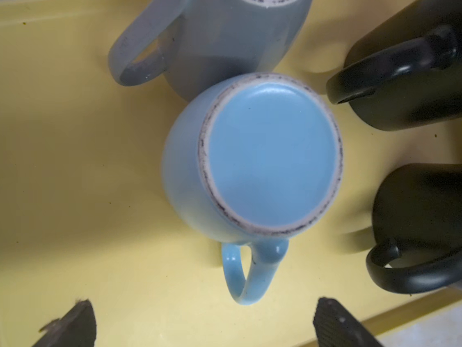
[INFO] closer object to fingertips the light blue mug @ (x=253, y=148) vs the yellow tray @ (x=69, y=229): light blue mug
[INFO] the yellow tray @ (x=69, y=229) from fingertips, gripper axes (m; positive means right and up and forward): -0.088, -0.030, 0.082
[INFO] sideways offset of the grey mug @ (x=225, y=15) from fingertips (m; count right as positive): 0.009
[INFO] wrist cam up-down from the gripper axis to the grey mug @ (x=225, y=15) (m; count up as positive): 0.088
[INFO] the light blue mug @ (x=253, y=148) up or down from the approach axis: up
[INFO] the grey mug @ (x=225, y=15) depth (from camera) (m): 0.113
